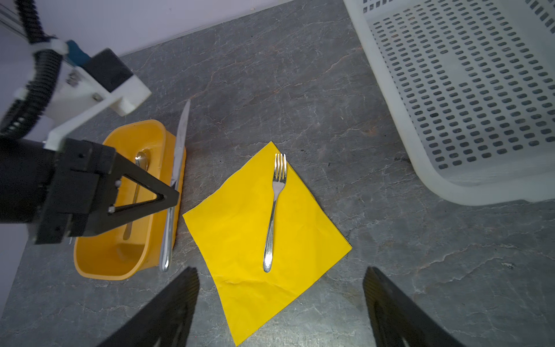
Which way would you flick the fork at (274, 210), right or left from the camera's view, to widen its gap to the spoon at (141, 158)?
Answer: Right
For a vector drawn from the fork at (274, 210) to the spoon at (141, 158) in image coordinates, does its horizontal component point left or right?
Answer: Left
